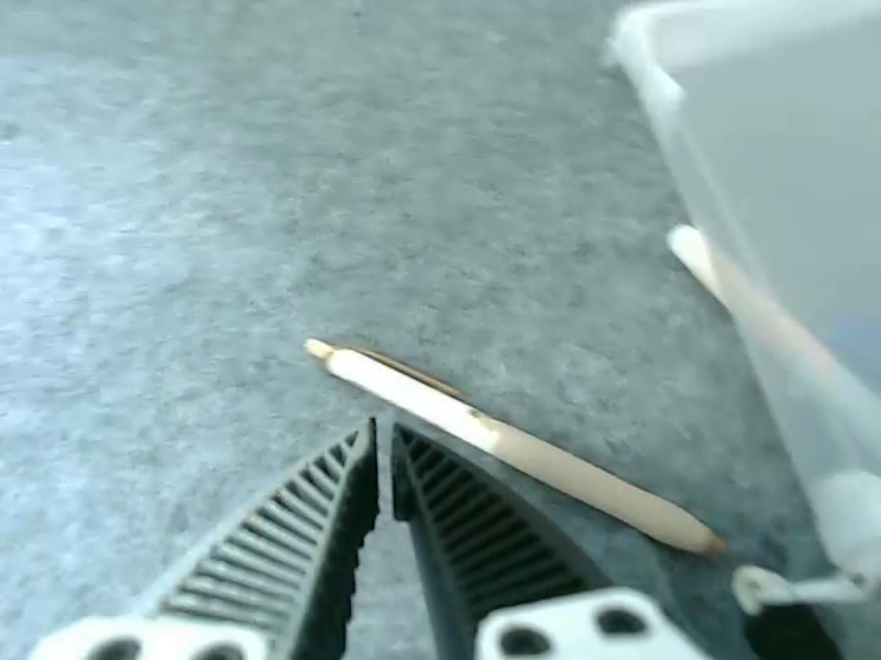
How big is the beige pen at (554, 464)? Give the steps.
Physical size ≈ 13.6 cm
Endpoints: (309, 338), (721, 550)
Size in the image = √((721 - 309)² + (550 - 338)²) = 463 px
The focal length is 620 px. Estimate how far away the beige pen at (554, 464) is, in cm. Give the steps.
Distance = focal length · physical size / size in the image = 620 · 13.6 / 463 = 18.2 cm
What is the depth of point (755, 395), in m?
0.17
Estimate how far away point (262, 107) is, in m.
0.27
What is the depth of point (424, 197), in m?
0.23
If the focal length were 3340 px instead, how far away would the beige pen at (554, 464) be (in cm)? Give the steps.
Distance = focal length · physical size / size in the image = 3340 · 13.6 / 463 = 98.1 cm
